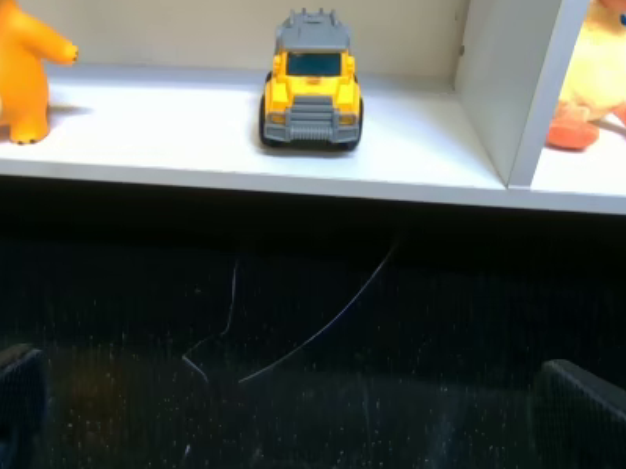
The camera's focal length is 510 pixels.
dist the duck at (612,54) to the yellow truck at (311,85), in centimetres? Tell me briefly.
Somewhere around 19.9 centimetres.
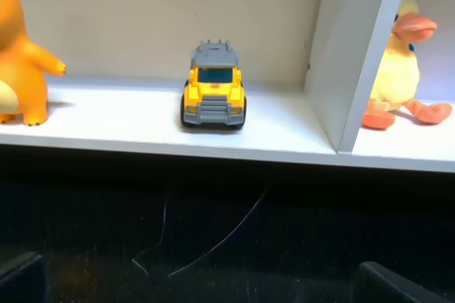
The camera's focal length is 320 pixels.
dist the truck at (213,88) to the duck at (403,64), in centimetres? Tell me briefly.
Somewhere around 19.9 centimetres.
